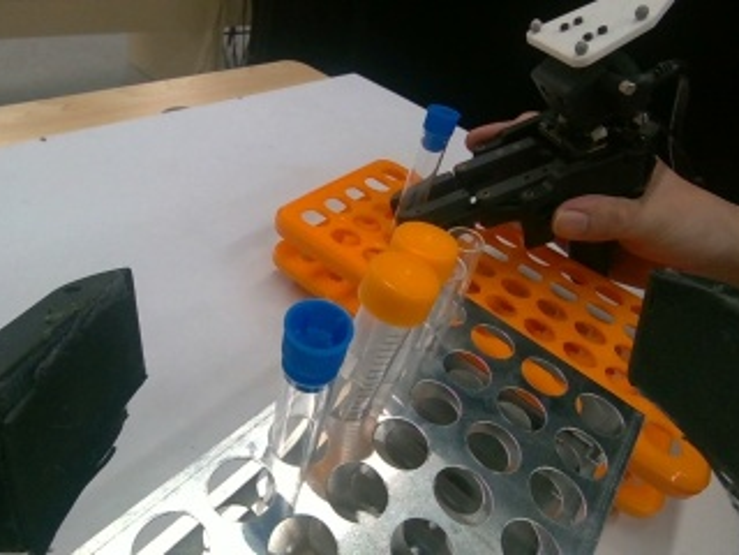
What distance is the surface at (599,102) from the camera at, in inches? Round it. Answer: 10
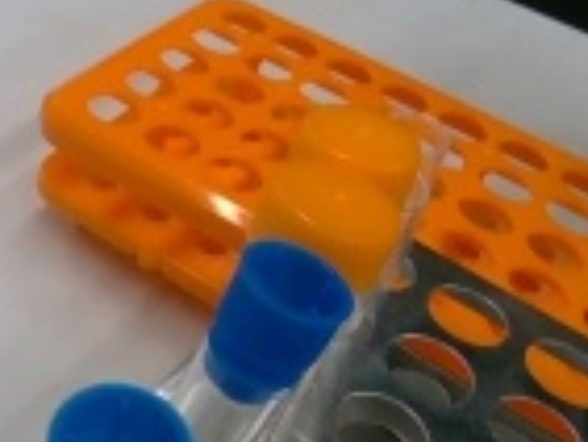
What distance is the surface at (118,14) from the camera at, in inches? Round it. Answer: 17
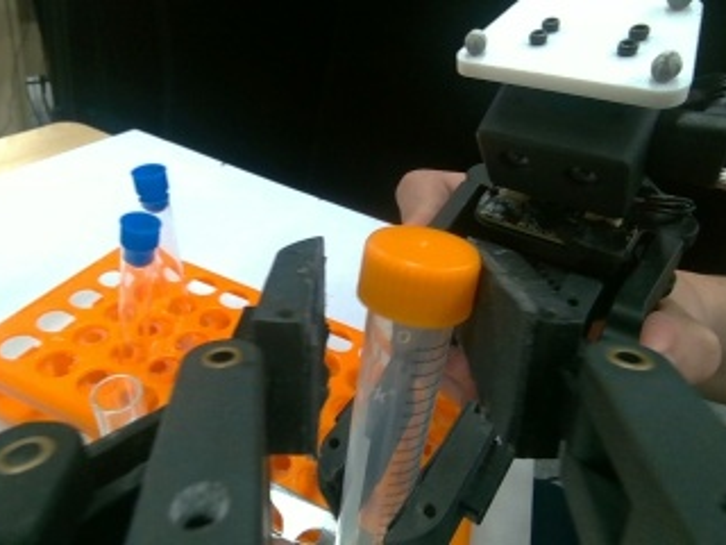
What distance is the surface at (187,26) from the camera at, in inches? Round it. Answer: 48
